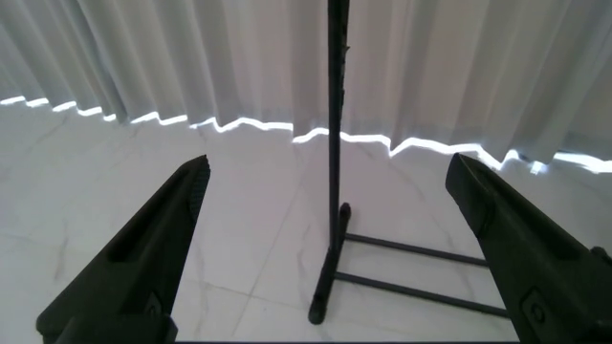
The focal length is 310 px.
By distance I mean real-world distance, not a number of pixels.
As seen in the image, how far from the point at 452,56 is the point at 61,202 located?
153.2 cm

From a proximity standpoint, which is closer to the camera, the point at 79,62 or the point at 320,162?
the point at 320,162

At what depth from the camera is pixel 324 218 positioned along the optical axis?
1039mm

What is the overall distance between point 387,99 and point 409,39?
0.808ft

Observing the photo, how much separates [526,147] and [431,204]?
19.30 inches

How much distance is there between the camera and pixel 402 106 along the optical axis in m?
1.232

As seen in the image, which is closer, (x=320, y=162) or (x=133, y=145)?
(x=320, y=162)

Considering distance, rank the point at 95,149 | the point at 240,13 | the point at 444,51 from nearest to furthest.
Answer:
the point at 444,51
the point at 240,13
the point at 95,149

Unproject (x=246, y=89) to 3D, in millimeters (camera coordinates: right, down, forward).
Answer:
(-277, -399, 1459)

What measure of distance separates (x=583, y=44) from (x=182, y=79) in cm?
148.0

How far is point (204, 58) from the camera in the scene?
4.351 feet

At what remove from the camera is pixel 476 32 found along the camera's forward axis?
1.042 m

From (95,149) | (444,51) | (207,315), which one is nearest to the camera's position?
(207,315)

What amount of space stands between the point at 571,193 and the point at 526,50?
0.524 metres

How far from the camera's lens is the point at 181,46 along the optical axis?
51.76 inches

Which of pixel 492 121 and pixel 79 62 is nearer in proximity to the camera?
pixel 492 121

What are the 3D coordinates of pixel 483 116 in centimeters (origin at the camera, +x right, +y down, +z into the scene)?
(70.3, -23.1, 122.4)

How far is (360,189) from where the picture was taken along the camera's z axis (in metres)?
1.144

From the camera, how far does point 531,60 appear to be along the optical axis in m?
1.028

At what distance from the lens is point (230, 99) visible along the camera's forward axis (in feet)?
4.817

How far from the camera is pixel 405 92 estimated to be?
1.202 m

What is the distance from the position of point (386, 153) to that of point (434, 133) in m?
0.222

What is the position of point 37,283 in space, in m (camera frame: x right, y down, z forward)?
(-0.773, 0.315, 0.888)
